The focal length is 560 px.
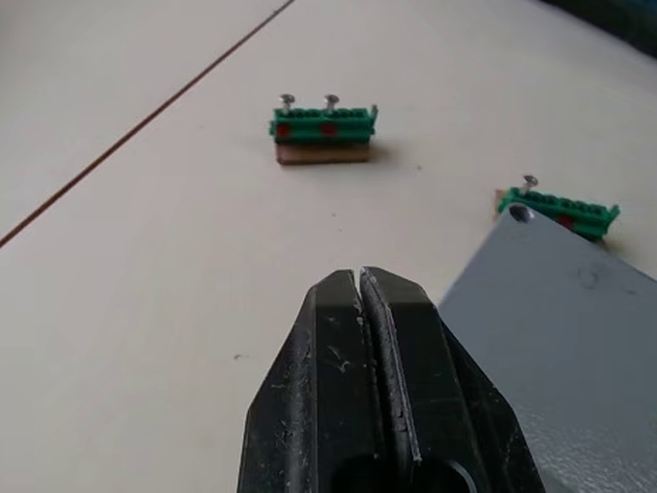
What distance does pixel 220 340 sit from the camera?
0.648 ft

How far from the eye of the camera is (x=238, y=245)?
0.224 m

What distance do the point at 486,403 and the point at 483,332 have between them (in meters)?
0.086

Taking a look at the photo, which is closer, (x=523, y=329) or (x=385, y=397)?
(x=385, y=397)

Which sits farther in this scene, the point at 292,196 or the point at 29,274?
the point at 292,196

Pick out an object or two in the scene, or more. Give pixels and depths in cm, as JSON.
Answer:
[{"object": "lid", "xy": [603, 327], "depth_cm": 15.8}]

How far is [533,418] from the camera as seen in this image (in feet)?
0.455

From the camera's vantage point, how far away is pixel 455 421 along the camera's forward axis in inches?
2.45

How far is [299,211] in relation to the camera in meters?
0.240

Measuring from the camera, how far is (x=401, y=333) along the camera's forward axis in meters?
0.072

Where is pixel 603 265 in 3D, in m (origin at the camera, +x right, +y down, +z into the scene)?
(0.084, 0.006, 0.172)

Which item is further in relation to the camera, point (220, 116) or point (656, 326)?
point (220, 116)

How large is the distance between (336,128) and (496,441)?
0.672 feet

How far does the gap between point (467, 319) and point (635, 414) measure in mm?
47

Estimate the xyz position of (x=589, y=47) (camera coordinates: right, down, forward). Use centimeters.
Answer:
(16.6, -12.6, 35.6)

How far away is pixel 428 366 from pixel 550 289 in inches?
4.31

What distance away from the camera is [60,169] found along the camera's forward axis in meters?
0.232

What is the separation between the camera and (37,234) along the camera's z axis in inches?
8.32
